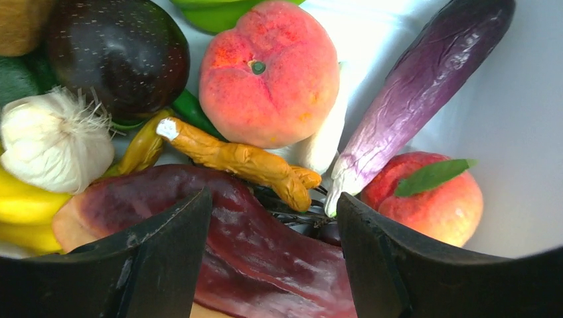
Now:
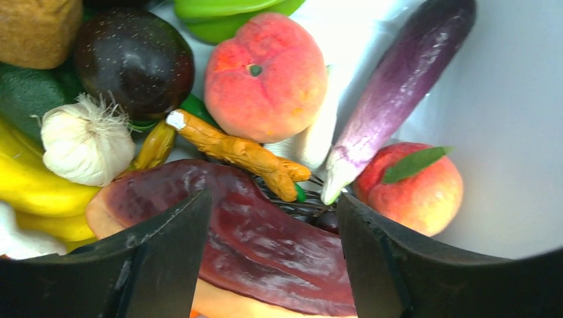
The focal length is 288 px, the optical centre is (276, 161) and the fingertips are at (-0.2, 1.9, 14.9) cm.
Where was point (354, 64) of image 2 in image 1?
[368, 63]
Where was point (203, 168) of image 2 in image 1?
[194, 173]
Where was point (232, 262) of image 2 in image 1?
[223, 277]
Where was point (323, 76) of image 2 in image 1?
[336, 76]
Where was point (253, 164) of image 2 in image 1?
[261, 171]
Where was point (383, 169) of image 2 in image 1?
[395, 181]
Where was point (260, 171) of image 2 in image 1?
[268, 178]
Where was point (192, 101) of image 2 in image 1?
[185, 97]
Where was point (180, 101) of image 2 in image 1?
[172, 99]
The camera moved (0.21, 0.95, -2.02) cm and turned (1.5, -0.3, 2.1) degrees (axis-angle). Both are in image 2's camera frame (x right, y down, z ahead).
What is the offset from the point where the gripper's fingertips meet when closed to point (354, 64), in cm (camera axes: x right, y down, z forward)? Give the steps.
In image 1: (368, 63)
Lens distortion: small
Without the rotation = (368, 63) rotated by (-1.5, 0.3, -2.1) degrees = (365, 68)
Disparity in x = 365 - 354 = 11 px
Pixels from centre = 365 - 276 = 89 px
Depth = (focal length * move right - pixels from centre * move ahead) / disparity = (288 * 0.21 - 89 * (-2.02)) / 11 = (60.48 - (-179.78)) / 11 = 240.26 / 11 = 21.8 cm
Right of the camera = (x - centre x) * depth / focal length = (354 - 276) * 21.8 / 288 = 5.9 cm
Down from the camera = (y - centre y) * depth / focal length = (64 - 161) * 21.8 / 288 = -7.3 cm
From the fingertips = (right, down, depth) - fingertips = (5.9, -7.3, 21.8) - (-0.2, 1.9, 14.9) = (6.1, -9.2, 6.9) cm
Between the fingers? no
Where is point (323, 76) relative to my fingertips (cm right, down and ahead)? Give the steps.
In image 1: (336, 76)
Lens distortion: small
Without the rotation = (336, 76) rotated by (-1.5, 0.3, -2.1) degrees = (334, 82)
Disparity in x = 334 - 323 = 11 px
Pixels from centre = 334 - 276 = 58 px
Depth = (focal length * move right - pixels from centre * move ahead) / disparity = (288 * 0.21 - 58 * (-2.02)) / 11 = (60.48 - (-117.16)) / 11 = 177.64 / 11 = 16.1 cm
Right of the camera = (x - centre x) * depth / focal length = (323 - 276) * 16.1 / 288 = 2.6 cm
Down from the camera = (y - centre y) * depth / focal length = (76 - 161) * 16.1 / 288 = -4.8 cm
From the fingertips = (right, down, depth) - fingertips = (2.6, -4.8, 16.1) - (-0.2, 1.9, 14.9) = (2.8, -6.7, 1.2) cm
Between the fingers? no
